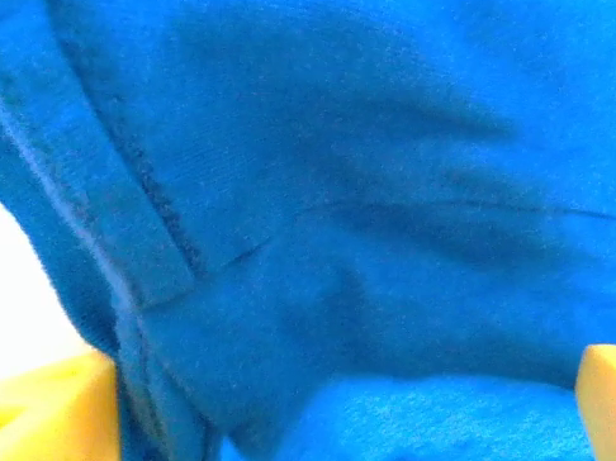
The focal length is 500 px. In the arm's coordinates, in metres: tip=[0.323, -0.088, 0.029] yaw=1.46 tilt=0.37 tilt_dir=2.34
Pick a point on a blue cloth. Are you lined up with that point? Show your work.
Blue cloth: pixel (344, 151)
Where the gripper would land: (353, 356)
Error right in the picture ≈ -0.002 m
Error up in the picture ≈ 0.041 m
Picture right, in the arm's axes = (cos(yaw), sin(yaw)) = (cos(1.46), sin(1.46)) = (0.111, 0.994)
Picture up, in the arm's axes = (-sin(yaw), cos(yaw)) = (-0.994, 0.111)
Move = error right · picture right + error up · picture up = -0.002 · (0.111, 0.994) + 0.041 · (-0.994, 0.111) = (-0.041, 0.003) m
New position = tip + move = (0.323, -0.088) + (-0.041, 0.003) = (0.282, -0.085) m
Length of the move = √((-0.041)² + 0.003²) = 0.041 m
Lined up (within 0.02 m)? 0.041 ≥ 0.02, so no
